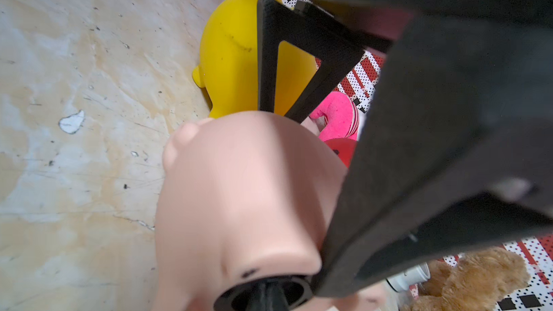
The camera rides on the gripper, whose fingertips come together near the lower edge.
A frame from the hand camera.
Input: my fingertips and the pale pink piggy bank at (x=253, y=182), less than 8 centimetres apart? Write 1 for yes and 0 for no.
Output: 1
